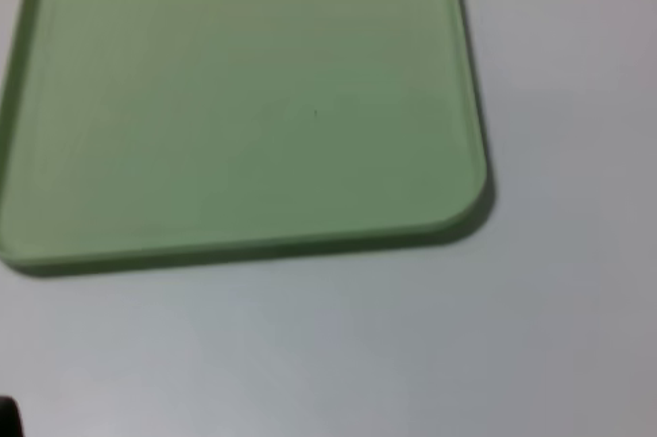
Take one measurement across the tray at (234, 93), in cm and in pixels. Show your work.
True size: about 26.3 cm
Edge pixels: (2, 96), (478, 96)
Apparent size = 478 - 2 = 476 px
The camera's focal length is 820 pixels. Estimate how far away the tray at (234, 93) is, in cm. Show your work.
Depth = focal length * true size / apparent size = 820 * 26.3 / 476 = 45.3 cm
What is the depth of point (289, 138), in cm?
43.4
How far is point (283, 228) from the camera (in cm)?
40.4
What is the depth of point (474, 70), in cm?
45.3
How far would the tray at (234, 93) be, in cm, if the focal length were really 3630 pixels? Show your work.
Depth = focal length * true size / apparent size = 3630 * 26.3 / 476 = 200.6 cm
